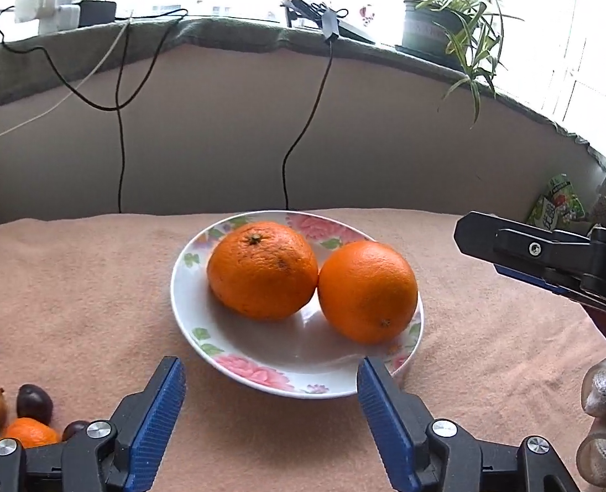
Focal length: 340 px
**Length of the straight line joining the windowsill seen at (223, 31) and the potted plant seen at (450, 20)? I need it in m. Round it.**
roughly 0.35 m

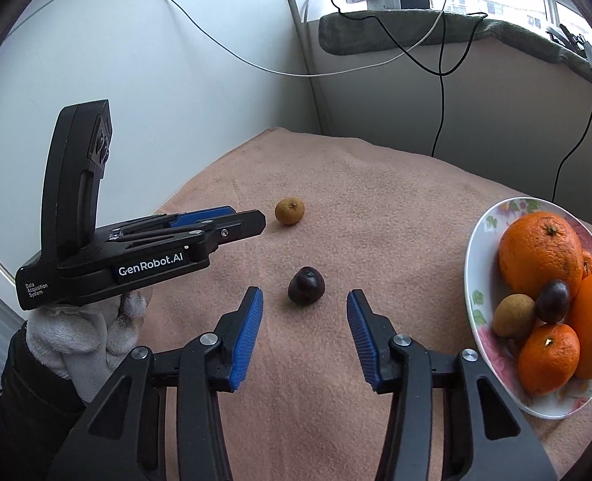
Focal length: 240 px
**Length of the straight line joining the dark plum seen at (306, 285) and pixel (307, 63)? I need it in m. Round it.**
roughly 0.45 m

